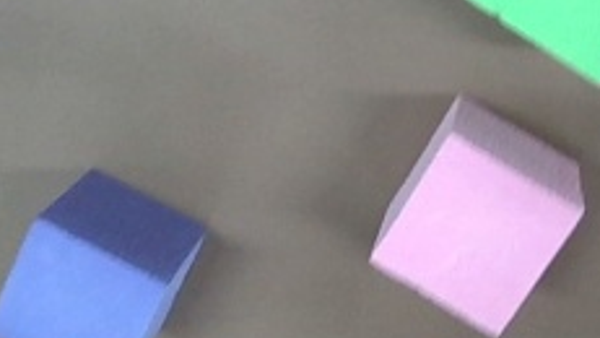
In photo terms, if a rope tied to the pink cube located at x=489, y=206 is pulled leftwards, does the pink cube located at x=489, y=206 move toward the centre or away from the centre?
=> Toward the centre
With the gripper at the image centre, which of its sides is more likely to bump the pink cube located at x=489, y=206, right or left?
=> Right
